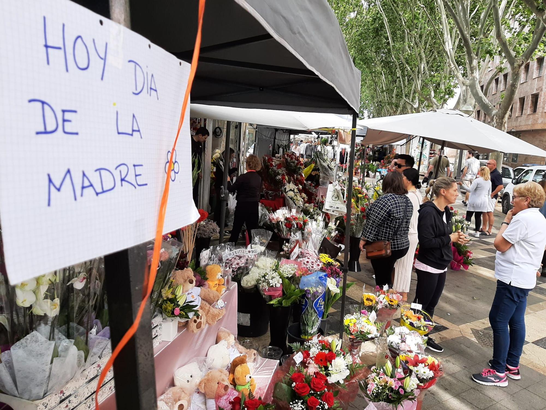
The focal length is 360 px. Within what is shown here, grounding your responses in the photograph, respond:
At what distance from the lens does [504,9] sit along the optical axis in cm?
1078

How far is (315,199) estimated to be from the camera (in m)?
8.91

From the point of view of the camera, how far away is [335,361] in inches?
91.4

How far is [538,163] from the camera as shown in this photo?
1014 inches

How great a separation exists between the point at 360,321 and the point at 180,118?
2.69m

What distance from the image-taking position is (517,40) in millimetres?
9625

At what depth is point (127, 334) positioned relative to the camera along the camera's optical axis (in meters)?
0.75

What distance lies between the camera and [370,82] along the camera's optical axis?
30.9m

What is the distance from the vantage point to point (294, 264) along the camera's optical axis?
360cm

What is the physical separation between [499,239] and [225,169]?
4.32 metres

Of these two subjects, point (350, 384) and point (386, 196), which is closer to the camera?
point (350, 384)

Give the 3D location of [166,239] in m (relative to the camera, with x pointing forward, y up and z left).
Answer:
(2.61, -0.25, 0.77)

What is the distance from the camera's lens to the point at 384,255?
433 centimetres

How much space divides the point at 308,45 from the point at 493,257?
874 cm

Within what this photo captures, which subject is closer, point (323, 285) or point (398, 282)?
point (323, 285)

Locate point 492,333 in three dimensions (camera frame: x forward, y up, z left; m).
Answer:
(4.73, -1.68, -2.88)

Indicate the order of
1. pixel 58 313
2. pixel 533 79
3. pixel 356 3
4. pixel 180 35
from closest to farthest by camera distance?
pixel 58 313 < pixel 180 35 < pixel 356 3 < pixel 533 79

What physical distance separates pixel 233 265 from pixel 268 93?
1670 mm

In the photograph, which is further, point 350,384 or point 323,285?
point 323,285

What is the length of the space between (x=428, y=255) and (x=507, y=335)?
1.03m

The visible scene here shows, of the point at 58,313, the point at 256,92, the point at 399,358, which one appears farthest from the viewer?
the point at 256,92

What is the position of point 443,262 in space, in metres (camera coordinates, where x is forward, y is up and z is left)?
(3.94, -0.63, -1.86)

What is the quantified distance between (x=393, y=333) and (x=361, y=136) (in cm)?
779
